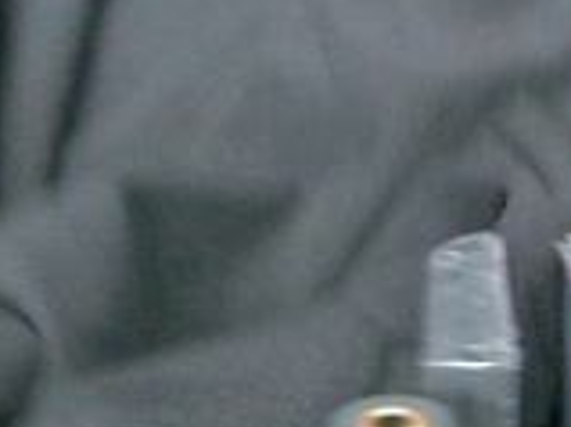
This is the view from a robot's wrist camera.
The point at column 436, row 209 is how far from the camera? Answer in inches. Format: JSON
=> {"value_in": 5.8}
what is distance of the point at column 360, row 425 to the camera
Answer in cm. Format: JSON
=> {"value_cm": 7.1}
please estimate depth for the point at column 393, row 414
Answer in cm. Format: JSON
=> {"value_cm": 7.2}
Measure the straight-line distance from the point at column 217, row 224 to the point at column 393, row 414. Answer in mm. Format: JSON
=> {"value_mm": 94}
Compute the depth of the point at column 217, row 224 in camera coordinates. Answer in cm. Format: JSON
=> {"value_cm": 16.2}
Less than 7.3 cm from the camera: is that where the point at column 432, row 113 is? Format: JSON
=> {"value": false}
